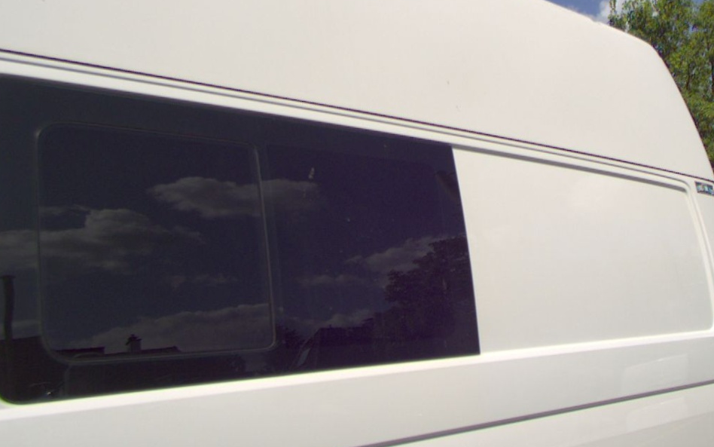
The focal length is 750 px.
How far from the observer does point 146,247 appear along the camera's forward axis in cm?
169

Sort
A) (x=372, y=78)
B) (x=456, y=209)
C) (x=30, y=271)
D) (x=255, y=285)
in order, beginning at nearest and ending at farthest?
1. (x=30, y=271)
2. (x=255, y=285)
3. (x=372, y=78)
4. (x=456, y=209)

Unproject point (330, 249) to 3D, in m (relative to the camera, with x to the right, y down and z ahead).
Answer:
(-0.06, 0.06, 1.80)

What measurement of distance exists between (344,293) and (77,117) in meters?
0.65

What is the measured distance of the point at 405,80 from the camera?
193cm

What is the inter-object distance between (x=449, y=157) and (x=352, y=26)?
44cm

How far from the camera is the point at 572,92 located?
8.21ft

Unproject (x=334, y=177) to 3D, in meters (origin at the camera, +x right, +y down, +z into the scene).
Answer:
(-0.05, -0.11, 1.86)

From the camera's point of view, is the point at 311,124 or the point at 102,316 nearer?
the point at 102,316

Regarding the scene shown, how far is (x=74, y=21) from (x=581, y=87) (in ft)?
5.35

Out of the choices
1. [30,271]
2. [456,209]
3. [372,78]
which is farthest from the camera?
[456,209]

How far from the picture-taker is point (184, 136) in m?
1.68

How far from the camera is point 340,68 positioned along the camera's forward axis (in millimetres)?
1832

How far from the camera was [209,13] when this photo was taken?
71.3 inches

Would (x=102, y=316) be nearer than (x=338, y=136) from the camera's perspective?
Yes

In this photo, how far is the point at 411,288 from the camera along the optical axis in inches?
73.1

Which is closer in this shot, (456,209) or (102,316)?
(102,316)

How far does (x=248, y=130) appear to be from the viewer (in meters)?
1.76

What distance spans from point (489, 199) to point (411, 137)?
270mm

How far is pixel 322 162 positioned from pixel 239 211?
285 millimetres

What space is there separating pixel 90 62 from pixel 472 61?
102cm

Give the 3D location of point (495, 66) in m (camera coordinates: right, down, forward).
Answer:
(0.42, -0.46, 2.27)

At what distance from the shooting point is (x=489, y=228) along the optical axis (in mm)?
2001
